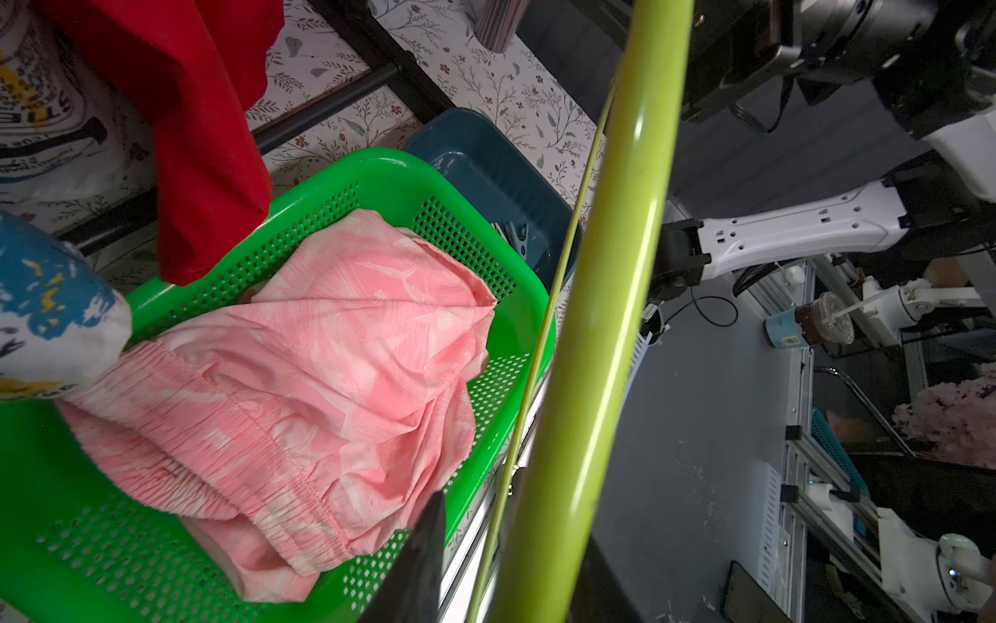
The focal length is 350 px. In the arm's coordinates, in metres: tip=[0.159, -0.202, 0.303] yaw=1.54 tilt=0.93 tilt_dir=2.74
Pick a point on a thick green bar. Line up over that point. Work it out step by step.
Thick green bar: at (609, 301)
Spot straight below the gripper: (374, 475)
Gap right in the image ~ -0.006 m, ignoring height (the point only appears right of the landing spot because of the viewpoint)
Gap up in the image ~ 0.035 m
Image right, in the arm's axes = (cos(yaw), sin(yaw)) = (cos(1.54), sin(1.54)) = (0.031, 1.000)
Image up, in the arm's axes = (-sin(yaw), cos(yaw)) = (-1.000, 0.031)
Move = gap right * image right + gap up * image up = -0.006 * (0.031, 1.000) + 0.035 * (-1.000, 0.031) = (-0.035, -0.005) m
Target = tip + move = (0.159, -0.202) + (-0.035, -0.005) = (0.124, -0.207) m
Distance to move = sqrt((-0.035)**2 + (-0.005)**2) = 0.035 m
Lined up before the move (within 0.02 m)? 0.035 >= 0.02, so no
